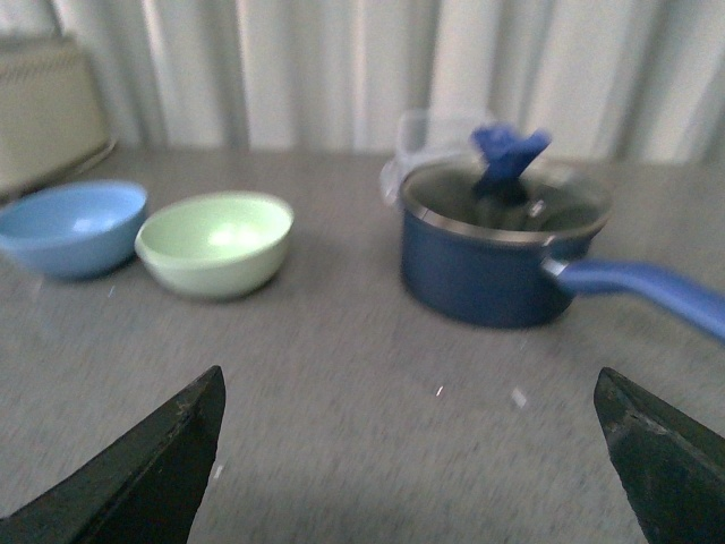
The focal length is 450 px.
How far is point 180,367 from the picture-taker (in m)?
0.33

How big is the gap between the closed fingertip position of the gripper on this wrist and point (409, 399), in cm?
21.5

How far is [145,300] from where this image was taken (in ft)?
1.31

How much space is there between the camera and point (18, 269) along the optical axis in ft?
1.46

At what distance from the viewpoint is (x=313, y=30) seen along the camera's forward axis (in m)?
0.68

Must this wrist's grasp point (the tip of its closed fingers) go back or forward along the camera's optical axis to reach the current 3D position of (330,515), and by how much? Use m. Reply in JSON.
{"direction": "forward", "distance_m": 0.138}

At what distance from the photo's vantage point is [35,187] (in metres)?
0.61

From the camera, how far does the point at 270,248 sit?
1.240ft

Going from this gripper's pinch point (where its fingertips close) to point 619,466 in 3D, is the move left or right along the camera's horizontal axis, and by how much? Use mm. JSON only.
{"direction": "right", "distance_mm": 45}

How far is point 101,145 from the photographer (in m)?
0.73

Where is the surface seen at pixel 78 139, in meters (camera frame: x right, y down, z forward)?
(-0.432, -0.209, 0.679)

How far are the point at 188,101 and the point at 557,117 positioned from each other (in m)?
0.59

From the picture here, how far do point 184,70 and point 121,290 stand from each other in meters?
0.46

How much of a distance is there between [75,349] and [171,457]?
13.03 inches

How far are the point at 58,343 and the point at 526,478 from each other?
1.155 ft

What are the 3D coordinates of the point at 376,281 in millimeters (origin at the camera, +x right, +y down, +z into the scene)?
(13, 4, 426)

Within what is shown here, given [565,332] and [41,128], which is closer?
[565,332]

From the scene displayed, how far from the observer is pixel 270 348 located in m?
0.35

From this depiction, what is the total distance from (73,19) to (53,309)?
54.5 centimetres

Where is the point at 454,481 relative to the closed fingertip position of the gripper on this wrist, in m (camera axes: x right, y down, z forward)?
(0.044, 0.093, 0.154)

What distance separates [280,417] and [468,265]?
0.17 meters

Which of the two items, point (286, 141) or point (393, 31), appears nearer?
point (393, 31)

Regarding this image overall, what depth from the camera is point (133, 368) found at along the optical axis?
1.080ft

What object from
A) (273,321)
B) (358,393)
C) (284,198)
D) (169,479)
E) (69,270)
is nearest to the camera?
(169,479)

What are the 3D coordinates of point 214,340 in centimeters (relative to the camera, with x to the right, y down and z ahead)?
(-11.7, 5.0, 35.5)

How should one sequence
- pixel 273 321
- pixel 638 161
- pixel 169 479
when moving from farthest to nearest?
pixel 638 161
pixel 273 321
pixel 169 479
